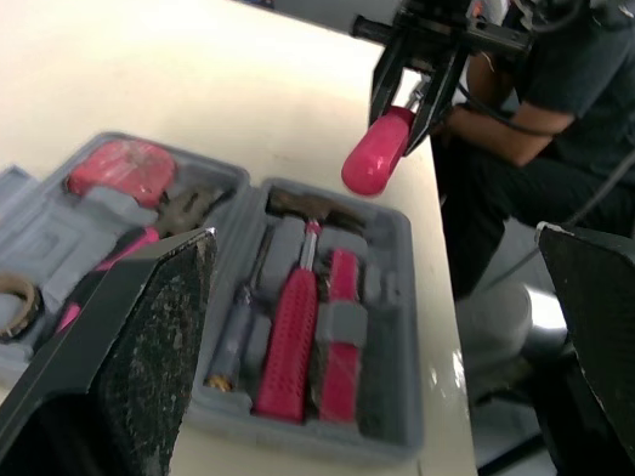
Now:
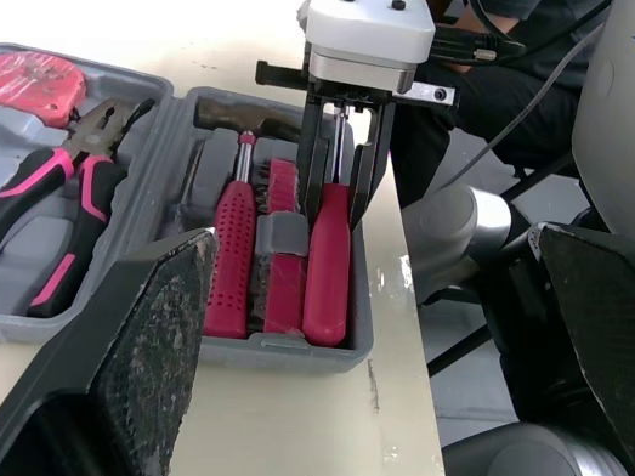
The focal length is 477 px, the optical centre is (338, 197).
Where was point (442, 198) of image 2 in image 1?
[496, 294]
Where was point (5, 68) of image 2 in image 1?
[113, 155]
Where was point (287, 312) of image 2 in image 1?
[342, 402]
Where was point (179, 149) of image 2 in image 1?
[252, 235]
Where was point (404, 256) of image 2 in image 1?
[457, 353]
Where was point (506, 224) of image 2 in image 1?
[563, 326]
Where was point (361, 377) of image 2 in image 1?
out of view
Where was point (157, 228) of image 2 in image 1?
[228, 308]
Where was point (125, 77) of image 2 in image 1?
[209, 165]
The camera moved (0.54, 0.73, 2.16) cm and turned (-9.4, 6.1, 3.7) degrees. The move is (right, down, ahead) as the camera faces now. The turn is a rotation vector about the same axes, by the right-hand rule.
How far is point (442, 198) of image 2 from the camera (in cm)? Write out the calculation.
Match in image 1: (496, 294)
Lens distortion: small
With the camera's turn undone = (496, 294) rotated by (9.4, -6.1, -3.7) degrees = (442, 205)
Disparity in y = 205 - 198 = 7 px, too small to triangulate
Depth by eye ≈ 46.2 cm
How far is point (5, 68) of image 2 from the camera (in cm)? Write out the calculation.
Match in image 1: (113, 155)
Lens distortion: too large to triangulate
Depth by eye ≈ 27.7 cm
